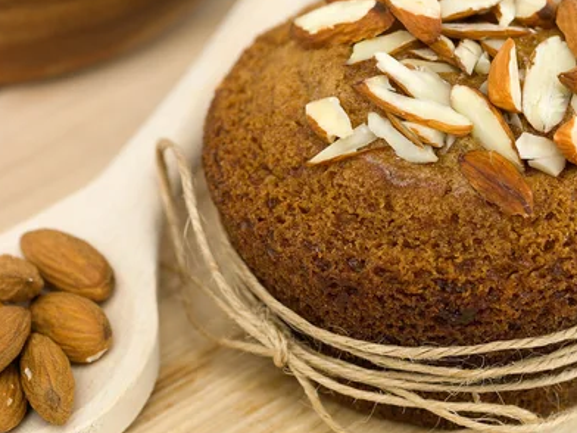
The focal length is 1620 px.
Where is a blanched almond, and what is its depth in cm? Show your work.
Location: (414, 106)
Edge pixels: (356, 84), (470, 130)
Apparent span = sqrt((470 - 356)^2 + (130 - 84)^2) = 123 px
Real span ≈ 2.4 cm
Depth = focal length * real span / apparent span = 1620 * 2.4 / 123 = 31.6 cm
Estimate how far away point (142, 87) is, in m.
0.45
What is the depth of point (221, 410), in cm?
34.5
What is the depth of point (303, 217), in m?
0.32
